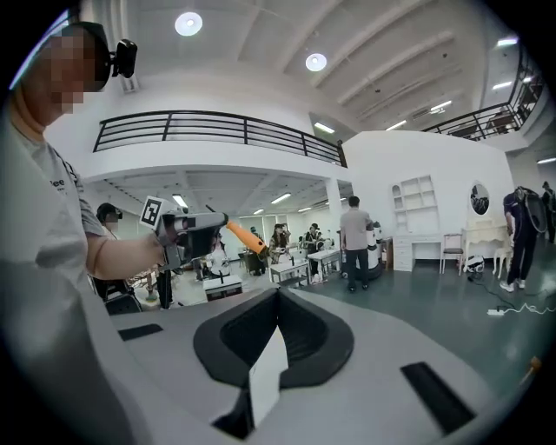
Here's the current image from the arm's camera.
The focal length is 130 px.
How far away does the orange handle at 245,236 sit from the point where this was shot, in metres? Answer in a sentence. Measured from the camera, the orange handle at 245,236 is 0.251 m away.
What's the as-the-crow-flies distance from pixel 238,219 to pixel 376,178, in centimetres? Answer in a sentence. As the crow flies, pixel 238,219 to pixel 376,178 is 562.9 cm.
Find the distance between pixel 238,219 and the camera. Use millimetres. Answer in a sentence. The distance between the lens and pixel 238,219 is 6130 mm.
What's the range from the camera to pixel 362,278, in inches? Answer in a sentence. From the viewpoint of this photo, pixel 362,278 is 76.0 in away.
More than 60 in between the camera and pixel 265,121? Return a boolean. True
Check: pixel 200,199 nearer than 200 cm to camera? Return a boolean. False
